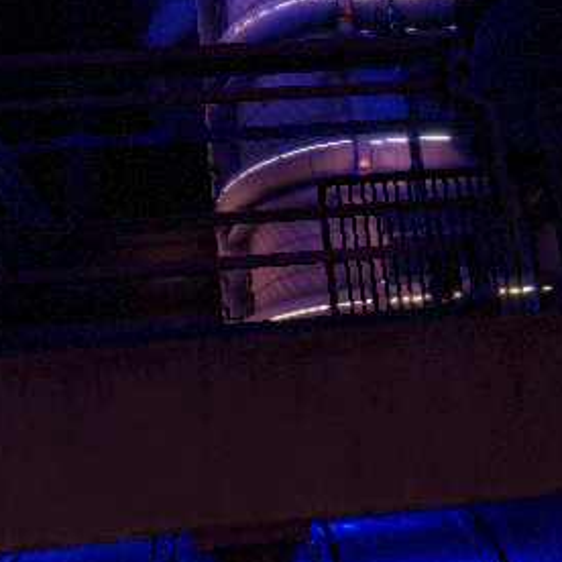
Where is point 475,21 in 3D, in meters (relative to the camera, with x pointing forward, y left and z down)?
(10.99, -3.05, -3.93)

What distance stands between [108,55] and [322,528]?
223 centimetres

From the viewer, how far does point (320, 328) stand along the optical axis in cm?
233

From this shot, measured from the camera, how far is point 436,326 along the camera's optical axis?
92.9 inches

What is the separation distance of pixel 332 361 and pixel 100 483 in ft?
2.95

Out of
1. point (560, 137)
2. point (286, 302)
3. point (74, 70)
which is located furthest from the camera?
point (286, 302)

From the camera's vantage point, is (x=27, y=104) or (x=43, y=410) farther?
(x=27, y=104)

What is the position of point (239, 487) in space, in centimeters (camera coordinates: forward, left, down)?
(213, 14, 71)

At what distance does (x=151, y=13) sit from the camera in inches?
1442

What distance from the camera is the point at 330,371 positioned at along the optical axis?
7.48ft

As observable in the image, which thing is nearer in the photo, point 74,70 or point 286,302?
point 74,70

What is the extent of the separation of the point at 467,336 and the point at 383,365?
0.33 meters

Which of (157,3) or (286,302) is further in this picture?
(157,3)

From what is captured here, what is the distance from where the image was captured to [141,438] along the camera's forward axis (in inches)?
85.2

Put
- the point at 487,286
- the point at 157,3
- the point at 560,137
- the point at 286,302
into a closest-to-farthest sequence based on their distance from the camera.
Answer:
the point at 487,286 → the point at 560,137 → the point at 286,302 → the point at 157,3

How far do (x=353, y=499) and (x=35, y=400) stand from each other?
1.14 meters

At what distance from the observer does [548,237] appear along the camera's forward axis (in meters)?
18.6

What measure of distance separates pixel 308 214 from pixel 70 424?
1.22m

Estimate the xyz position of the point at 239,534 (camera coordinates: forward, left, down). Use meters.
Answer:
(2.10, 0.14, 0.87)

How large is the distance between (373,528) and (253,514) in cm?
102

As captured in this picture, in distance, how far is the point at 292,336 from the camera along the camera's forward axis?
2.31m

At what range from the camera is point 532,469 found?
7.28 feet

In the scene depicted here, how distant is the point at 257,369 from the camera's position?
2.27 metres
